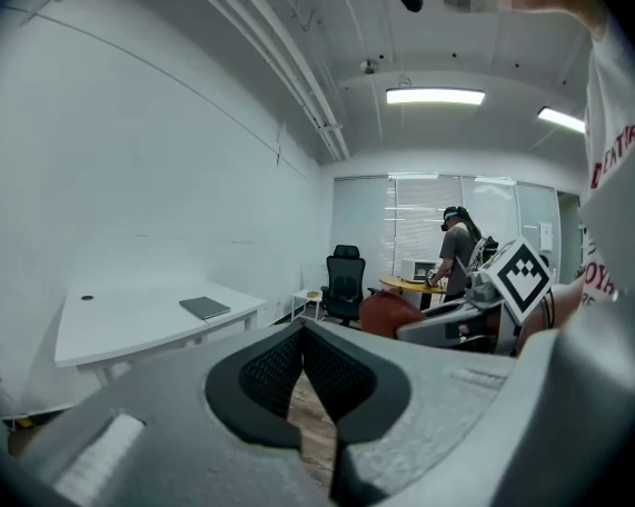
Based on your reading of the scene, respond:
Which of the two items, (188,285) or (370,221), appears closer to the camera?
(188,285)

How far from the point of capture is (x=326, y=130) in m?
2.008

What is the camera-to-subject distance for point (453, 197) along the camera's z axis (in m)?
2.327

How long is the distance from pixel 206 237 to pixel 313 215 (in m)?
1.998

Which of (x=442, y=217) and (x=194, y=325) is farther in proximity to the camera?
(x=442, y=217)

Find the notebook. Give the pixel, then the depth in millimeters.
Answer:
[205,307], 668 millimeters

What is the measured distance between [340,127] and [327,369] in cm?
256.4

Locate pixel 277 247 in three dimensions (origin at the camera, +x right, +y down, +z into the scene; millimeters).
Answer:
(-482, -71, 1982)

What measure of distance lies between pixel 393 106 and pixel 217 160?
10.275 ft

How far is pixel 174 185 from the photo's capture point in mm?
822

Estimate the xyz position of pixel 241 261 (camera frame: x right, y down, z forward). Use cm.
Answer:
(-70.0, 8.5, 147.1)

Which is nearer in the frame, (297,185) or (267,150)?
(267,150)

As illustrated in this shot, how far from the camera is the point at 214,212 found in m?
1.147

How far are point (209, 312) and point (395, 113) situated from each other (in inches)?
155.01

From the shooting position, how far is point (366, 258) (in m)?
2.844

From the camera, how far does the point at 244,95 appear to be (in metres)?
1.176

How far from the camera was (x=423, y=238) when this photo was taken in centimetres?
253.2

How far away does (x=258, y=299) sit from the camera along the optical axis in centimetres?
92.1

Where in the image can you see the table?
[130,324]
